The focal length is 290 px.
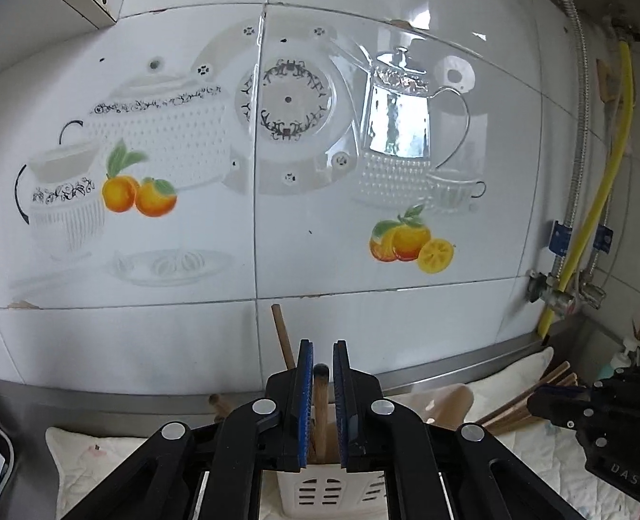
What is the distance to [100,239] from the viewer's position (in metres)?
0.192

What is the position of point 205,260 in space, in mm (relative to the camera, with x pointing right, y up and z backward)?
(-92, 1, -224)

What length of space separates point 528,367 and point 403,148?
1.314ft

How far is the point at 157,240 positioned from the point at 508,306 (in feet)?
1.400

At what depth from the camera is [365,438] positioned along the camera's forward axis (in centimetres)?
6.6

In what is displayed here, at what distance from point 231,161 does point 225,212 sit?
0.039 meters

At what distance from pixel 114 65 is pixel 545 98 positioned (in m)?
0.464

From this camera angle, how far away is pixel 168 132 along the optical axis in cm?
18.2

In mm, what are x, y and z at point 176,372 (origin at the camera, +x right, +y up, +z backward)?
(-143, -110, -252)

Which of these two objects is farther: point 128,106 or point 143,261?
point 143,261

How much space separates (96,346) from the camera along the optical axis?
0.219m

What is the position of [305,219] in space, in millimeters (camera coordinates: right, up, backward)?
(-11, 33, -235)

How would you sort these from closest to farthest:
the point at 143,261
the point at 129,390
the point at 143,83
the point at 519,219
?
1. the point at 143,83
2. the point at 143,261
3. the point at 129,390
4. the point at 519,219

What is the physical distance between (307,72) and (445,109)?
0.431 ft

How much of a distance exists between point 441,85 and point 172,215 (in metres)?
0.259

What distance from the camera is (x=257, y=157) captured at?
20.8 cm

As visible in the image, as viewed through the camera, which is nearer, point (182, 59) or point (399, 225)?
point (182, 59)

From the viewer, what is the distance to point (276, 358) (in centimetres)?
27.5

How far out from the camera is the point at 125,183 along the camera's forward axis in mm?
185

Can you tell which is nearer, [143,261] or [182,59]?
[182,59]

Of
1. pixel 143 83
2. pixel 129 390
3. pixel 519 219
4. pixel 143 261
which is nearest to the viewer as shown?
pixel 143 83

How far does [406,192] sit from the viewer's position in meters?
0.250

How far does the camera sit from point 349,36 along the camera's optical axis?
0.188m
